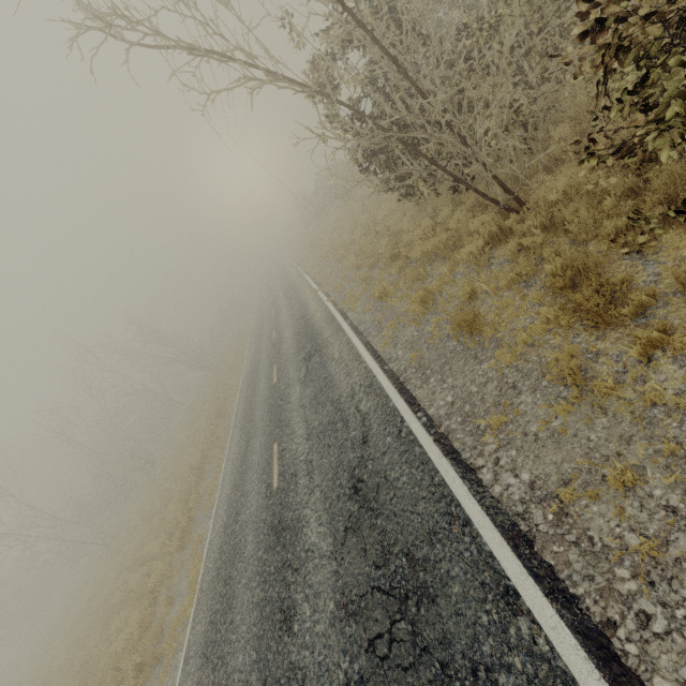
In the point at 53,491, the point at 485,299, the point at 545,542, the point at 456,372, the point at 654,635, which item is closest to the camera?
the point at 654,635

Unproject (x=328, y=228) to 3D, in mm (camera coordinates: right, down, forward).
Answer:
(-1061, -8372, 25156)

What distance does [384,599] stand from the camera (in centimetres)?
400

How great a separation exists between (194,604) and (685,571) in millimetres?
9663

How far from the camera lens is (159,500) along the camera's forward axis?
20.1m

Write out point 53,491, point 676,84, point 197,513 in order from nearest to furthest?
1. point 676,84
2. point 197,513
3. point 53,491

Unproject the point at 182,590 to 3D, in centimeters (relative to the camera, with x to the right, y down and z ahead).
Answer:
(-462, 713, 990)

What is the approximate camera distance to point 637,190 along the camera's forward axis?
189 inches

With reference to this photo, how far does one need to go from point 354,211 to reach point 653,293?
2041 centimetres

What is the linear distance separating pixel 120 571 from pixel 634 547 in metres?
22.2

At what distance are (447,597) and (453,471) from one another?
134 cm

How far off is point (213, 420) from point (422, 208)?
1674 centimetres

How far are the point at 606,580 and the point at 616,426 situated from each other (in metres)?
1.34

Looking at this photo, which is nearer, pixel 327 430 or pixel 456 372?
pixel 456 372

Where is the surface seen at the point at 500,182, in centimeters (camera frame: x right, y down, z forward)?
(285, -291, 622)

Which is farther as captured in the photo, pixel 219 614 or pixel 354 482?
pixel 219 614

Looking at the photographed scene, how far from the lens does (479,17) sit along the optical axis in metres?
7.18

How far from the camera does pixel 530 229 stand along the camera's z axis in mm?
5832

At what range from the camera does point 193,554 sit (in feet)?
35.4

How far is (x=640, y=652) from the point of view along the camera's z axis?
2.37 m

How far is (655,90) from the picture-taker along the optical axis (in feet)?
11.0

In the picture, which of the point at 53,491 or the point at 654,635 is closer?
the point at 654,635

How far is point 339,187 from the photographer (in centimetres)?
2712
